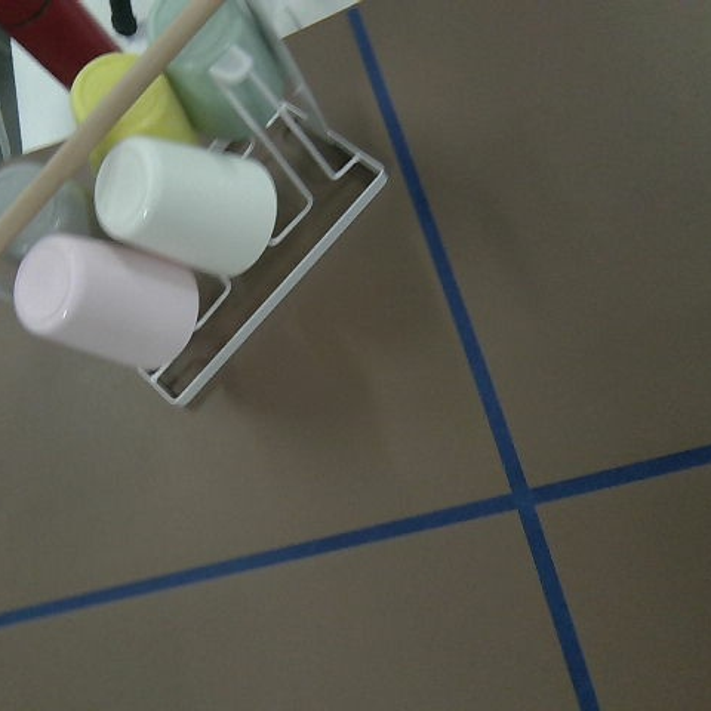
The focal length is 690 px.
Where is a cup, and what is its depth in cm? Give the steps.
Pixel: (114, 302)
Edge pixels: (18, 270), (194, 329)
Size in pixels = sqrt((194 - 18)^2 + (329 - 270)^2) = 186 px
True size ≈ 10.0 cm
Distance from the camera = focal length * true size / size in pixels = 690 * 10.0 / 186 = 37.1 cm
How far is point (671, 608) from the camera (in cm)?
36.7
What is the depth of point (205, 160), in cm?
36.1
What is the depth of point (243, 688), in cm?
43.7
